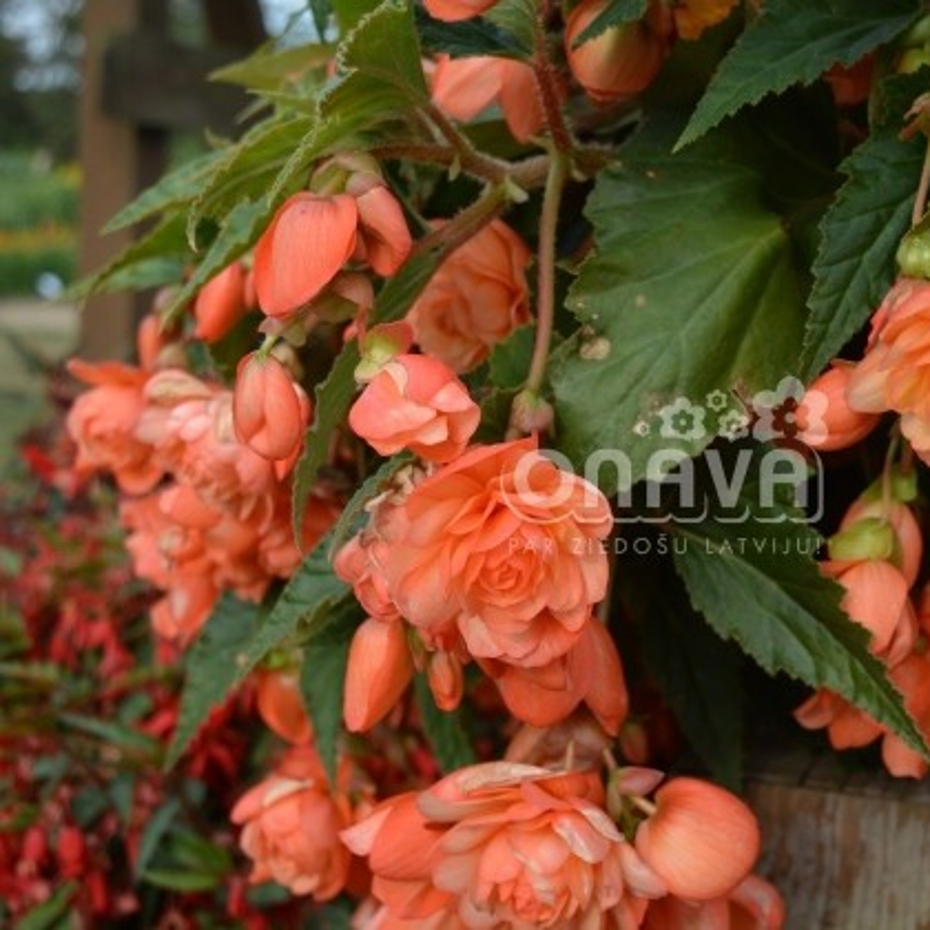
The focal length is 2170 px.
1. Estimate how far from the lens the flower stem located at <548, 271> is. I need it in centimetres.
68.2cm
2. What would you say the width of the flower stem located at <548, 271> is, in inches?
0.2in
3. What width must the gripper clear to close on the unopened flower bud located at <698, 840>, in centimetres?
3.3cm
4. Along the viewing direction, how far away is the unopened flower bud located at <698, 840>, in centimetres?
64.9cm
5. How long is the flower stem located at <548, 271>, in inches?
3.0in
